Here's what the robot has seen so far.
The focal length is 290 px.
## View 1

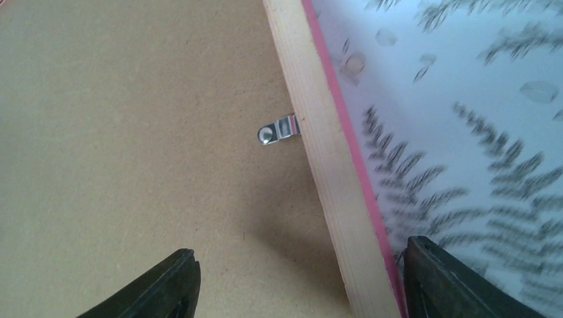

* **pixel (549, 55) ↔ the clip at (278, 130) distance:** 9.0 centimetres
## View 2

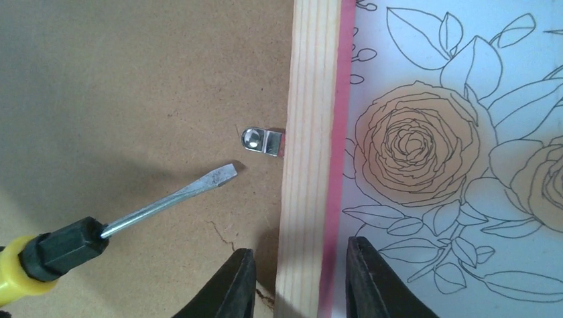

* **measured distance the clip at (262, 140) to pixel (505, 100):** 7.2 centimetres
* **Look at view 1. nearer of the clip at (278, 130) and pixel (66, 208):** the clip at (278, 130)
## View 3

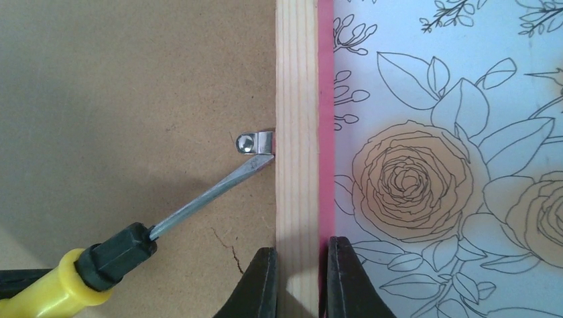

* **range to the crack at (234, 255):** 10.7 centimetres
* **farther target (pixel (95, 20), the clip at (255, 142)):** pixel (95, 20)
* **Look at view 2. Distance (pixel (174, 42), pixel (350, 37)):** 6.6 centimetres
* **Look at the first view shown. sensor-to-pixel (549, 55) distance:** 8.5 centimetres
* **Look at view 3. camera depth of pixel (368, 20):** 9.9 centimetres
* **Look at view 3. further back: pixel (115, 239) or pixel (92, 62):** pixel (92, 62)
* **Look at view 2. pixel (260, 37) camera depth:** 9.7 centimetres
